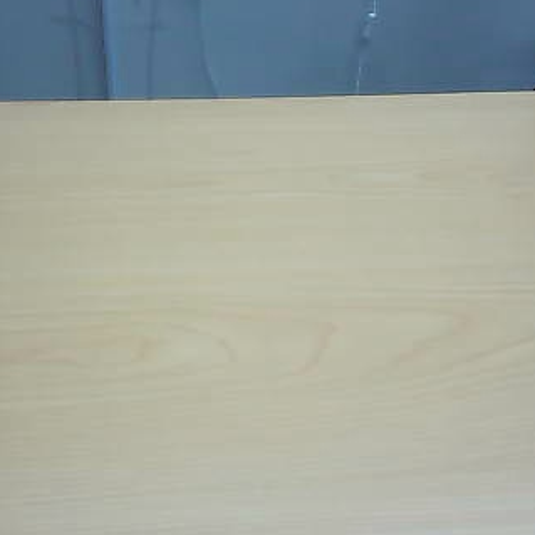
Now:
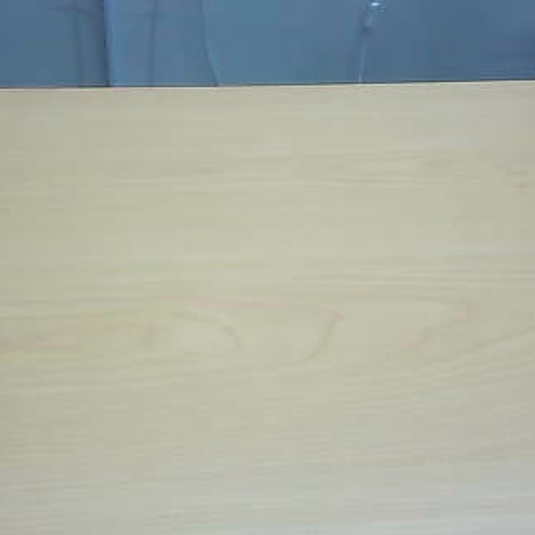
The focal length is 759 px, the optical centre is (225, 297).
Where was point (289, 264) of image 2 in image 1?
[285, 276]
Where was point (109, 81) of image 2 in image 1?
[109, 94]
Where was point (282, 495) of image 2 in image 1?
[277, 508]
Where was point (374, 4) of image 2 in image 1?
[372, 14]
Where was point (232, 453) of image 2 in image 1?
[228, 466]
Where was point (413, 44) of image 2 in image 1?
[410, 54]
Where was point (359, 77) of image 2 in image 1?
[357, 88]
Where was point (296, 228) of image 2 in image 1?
[292, 241]
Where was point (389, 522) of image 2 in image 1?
out of view
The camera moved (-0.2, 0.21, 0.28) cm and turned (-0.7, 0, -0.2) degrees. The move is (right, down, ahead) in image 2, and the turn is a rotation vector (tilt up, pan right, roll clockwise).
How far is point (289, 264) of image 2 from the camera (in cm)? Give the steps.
In image 1: (285, 276)
Lens distortion: small
With the camera's turn undone = (285, 276) rotated by (0.7, 0, 0.2) degrees = (285, 267)
Shift in x = 285 − 289 = -4 px, too small to triangulate
Depth by eye ≈ 44.1 cm
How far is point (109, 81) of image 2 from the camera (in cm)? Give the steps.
In image 1: (109, 94)
Lens distortion: small
With the camera's turn undone = (109, 94) rotated by (0.7, 0, 0.2) degrees = (109, 84)
Shift in y = 84 − 81 = 3 px, too small to triangulate
Depth by eye ≈ 200.8 cm
